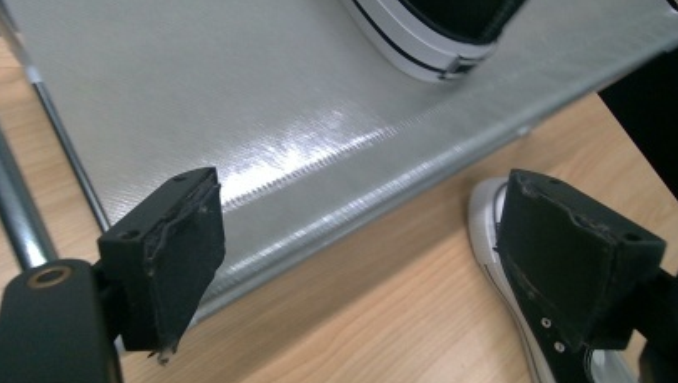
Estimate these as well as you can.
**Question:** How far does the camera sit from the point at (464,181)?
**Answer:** Roughly 42 centimeters from the viewpoint.

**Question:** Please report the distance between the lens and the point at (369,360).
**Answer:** The depth is 32 centimeters.

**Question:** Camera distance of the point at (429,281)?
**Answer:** Looks like 36 centimeters.

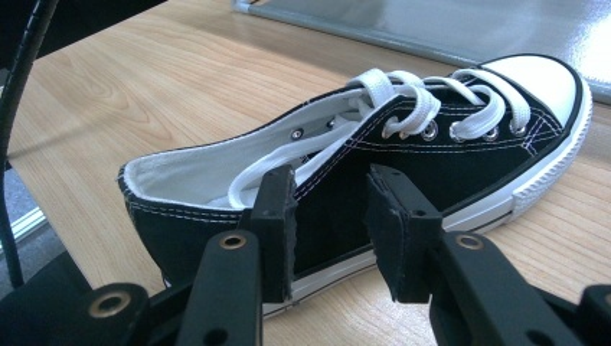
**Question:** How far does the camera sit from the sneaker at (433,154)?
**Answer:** Roughly 14 centimeters from the viewpoint.

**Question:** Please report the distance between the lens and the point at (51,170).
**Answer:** The depth is 25 centimeters.

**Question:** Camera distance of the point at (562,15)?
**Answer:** Looks like 30 centimeters.

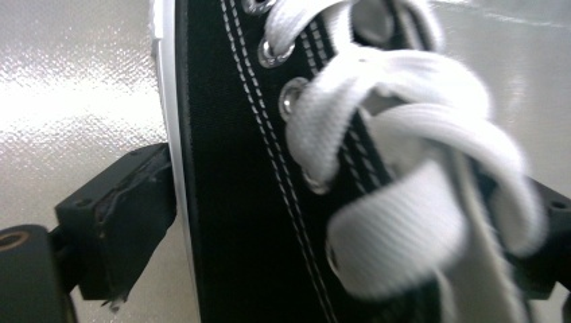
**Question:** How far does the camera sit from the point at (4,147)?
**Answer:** Roughly 22 centimeters from the viewpoint.

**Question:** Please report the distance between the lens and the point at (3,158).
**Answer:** The depth is 22 centimeters.

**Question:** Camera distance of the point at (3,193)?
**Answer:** Looks like 22 centimeters.

